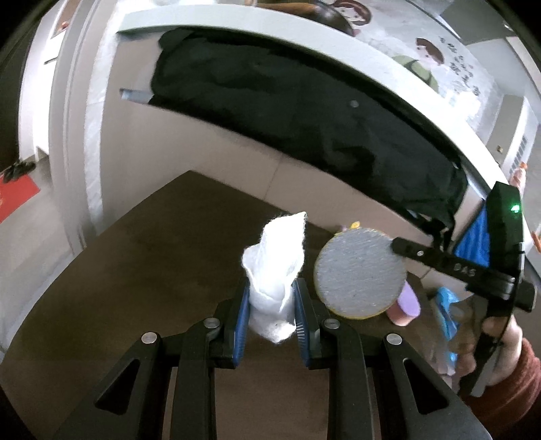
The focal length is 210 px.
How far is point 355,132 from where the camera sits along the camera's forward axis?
0.932 feet

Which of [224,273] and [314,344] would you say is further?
[224,273]

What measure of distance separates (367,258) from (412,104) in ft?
0.848

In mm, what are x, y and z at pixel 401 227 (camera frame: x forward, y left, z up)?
(369, -269, 2)

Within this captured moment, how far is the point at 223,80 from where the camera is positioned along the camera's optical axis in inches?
11.00

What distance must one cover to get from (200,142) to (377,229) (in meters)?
0.392

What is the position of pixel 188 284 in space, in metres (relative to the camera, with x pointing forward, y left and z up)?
(0.198, 0.086, -0.058)

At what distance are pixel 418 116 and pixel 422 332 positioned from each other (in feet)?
1.250

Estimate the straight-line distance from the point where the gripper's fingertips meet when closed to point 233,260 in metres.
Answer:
0.128

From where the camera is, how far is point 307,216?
1.317 feet

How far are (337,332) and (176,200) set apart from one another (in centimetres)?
29.1

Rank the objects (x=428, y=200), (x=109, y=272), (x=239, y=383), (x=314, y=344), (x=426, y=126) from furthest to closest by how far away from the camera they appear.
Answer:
(x=428, y=200)
(x=426, y=126)
(x=109, y=272)
(x=239, y=383)
(x=314, y=344)

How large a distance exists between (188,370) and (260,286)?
5.3 cm

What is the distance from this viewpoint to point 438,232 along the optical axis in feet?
1.128

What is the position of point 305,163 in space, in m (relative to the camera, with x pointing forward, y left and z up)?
(0.350, -0.059, 0.114)

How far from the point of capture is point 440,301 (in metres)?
0.334

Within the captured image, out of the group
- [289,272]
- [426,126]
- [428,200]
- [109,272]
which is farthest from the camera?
[428,200]

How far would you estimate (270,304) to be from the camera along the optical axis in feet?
0.302

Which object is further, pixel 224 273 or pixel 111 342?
pixel 224 273

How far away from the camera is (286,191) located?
38.3 centimetres

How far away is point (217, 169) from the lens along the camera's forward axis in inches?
15.21

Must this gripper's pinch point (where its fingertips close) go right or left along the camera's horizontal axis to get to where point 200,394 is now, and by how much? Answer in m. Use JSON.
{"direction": "left", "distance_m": 0.020}

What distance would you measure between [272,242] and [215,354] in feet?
0.204

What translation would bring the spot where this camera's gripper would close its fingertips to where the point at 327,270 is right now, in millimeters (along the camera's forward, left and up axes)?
(84, -61, -10)

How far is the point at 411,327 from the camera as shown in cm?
26.8

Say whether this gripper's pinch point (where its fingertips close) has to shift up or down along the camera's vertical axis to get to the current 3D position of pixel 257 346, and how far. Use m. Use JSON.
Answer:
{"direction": "down", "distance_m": 0.077}

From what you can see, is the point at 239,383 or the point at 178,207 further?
the point at 178,207
